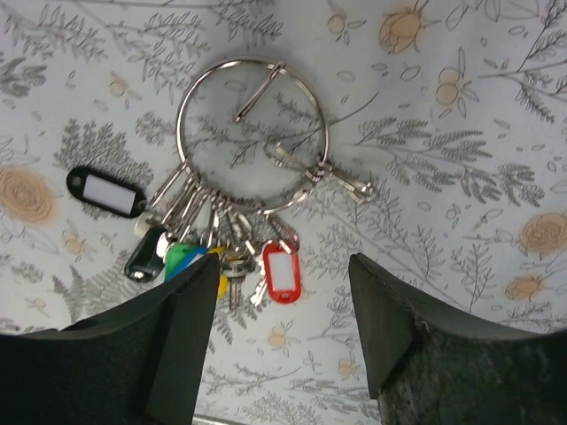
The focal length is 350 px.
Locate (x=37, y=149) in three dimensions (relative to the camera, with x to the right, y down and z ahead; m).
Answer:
(-0.147, -0.040, 0.202)

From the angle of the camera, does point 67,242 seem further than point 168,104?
Yes

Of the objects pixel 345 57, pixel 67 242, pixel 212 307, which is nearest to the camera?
pixel 212 307

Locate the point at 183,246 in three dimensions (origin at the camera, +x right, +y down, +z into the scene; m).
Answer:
(-0.064, 0.019, 0.216)

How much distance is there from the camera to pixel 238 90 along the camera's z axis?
0.178 metres

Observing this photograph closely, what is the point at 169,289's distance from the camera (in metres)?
0.100

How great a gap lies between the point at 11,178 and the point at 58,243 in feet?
0.159

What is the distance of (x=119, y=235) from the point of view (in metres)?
0.224

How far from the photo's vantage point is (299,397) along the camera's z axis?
28.0cm

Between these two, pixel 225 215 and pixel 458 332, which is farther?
pixel 225 215

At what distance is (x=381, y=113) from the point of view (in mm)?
177

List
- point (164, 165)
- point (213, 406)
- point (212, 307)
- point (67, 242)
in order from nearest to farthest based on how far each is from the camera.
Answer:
1. point (212, 307)
2. point (164, 165)
3. point (67, 242)
4. point (213, 406)

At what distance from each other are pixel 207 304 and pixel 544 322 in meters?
0.227

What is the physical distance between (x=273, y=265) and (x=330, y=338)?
75 mm

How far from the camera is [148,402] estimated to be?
7.4 centimetres

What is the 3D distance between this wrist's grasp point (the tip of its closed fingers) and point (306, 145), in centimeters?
7.0

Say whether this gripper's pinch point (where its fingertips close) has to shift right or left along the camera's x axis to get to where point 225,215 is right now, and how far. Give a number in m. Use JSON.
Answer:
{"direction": "left", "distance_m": 0.036}

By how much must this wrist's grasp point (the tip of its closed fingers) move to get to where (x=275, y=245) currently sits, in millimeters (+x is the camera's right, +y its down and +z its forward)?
(-6, -1, 65)

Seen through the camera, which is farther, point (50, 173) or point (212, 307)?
point (50, 173)

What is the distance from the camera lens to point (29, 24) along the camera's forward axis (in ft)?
0.565

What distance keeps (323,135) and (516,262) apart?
5.59 inches

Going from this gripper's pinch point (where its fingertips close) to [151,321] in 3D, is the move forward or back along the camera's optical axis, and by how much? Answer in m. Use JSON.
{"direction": "back", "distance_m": 0.072}

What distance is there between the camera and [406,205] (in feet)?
0.652

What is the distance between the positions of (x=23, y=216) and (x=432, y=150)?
10.04 inches

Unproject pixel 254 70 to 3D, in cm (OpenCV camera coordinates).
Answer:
(-1.6, -7.3, 17.3)

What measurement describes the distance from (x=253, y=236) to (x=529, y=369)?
18.0 cm

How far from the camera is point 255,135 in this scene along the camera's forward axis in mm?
188
